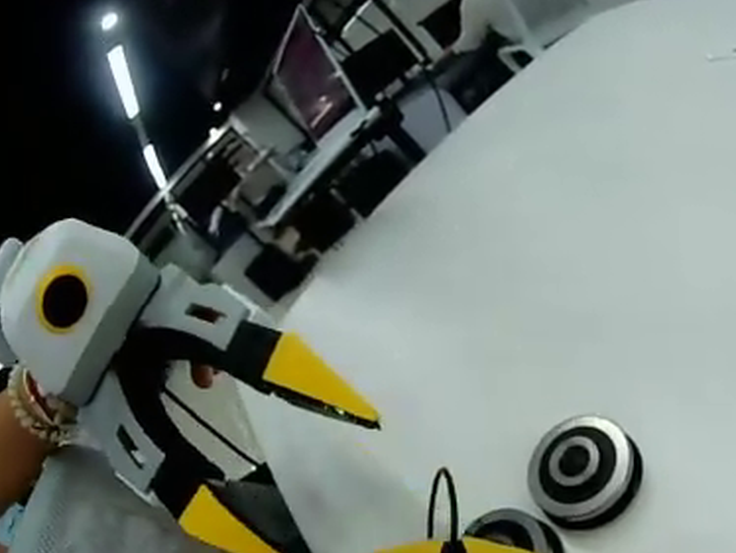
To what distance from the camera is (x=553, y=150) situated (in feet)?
1.223

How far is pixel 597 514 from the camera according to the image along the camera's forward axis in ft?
0.358

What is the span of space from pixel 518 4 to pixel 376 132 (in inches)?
50.26

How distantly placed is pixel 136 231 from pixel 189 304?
5.673 meters

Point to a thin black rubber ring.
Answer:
[443, 500]

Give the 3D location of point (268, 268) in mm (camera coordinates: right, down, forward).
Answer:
(-928, -87, 3819)

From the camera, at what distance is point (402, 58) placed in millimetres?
2595

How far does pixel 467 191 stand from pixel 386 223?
146 mm

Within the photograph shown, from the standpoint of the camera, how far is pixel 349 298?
0.460 meters

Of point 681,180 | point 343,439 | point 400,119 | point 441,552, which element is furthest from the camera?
point 400,119

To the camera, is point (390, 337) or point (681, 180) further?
point (390, 337)

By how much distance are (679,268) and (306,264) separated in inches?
149.76

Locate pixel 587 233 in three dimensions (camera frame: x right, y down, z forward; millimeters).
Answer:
(141, -32, 245)

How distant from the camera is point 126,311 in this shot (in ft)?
0.568

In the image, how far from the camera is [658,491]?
107 millimetres

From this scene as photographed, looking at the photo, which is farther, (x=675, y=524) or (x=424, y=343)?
(x=424, y=343)

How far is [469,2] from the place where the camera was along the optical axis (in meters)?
1.655

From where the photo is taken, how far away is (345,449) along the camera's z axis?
268mm
